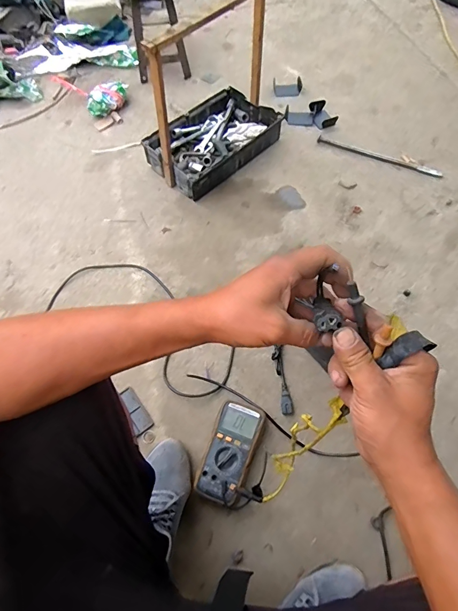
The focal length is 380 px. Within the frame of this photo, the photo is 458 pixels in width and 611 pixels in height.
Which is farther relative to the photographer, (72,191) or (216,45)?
(216,45)

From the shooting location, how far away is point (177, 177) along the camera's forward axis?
3.210 feet

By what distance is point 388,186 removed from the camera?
3.278 feet

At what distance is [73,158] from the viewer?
1.089 m

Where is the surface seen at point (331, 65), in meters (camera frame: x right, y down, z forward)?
(0.339, -0.792, 1.237)

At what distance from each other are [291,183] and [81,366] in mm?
855

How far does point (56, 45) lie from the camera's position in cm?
129.1

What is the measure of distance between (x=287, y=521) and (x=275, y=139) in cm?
94.8

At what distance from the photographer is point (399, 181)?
1.003 m

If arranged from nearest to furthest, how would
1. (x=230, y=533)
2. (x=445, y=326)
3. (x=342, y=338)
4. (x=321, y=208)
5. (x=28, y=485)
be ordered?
1. (x=342, y=338)
2. (x=28, y=485)
3. (x=230, y=533)
4. (x=445, y=326)
5. (x=321, y=208)

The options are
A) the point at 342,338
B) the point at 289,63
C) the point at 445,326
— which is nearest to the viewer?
the point at 342,338

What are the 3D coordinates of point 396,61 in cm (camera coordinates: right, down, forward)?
(54.2, -79.2, 121.9)

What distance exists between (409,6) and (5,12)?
1.401 m

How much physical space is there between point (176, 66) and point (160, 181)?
448mm

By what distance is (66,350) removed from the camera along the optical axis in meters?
0.298

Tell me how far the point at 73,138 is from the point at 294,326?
1.097 m

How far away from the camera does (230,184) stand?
3.364 feet

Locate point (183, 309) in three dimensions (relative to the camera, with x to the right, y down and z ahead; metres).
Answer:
(-0.039, 0.003, 0.321)

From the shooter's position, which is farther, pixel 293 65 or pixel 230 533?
pixel 293 65

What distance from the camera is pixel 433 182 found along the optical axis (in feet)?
3.252

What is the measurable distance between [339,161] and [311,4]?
795 mm

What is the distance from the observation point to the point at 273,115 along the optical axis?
41.18 inches

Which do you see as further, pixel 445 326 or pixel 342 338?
pixel 445 326
